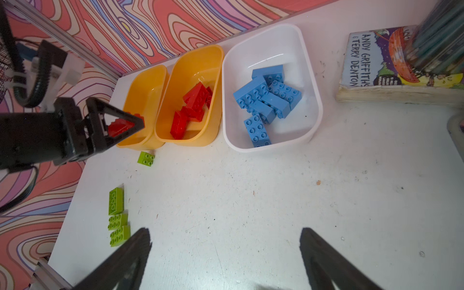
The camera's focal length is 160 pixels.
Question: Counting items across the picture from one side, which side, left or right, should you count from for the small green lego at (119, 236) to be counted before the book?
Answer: left

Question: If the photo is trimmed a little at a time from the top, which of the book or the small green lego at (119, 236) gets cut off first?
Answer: the book

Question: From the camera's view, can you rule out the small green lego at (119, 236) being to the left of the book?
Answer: no

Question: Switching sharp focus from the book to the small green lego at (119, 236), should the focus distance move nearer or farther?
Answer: farther

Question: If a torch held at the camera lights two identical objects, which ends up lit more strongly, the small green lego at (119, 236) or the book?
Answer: the book

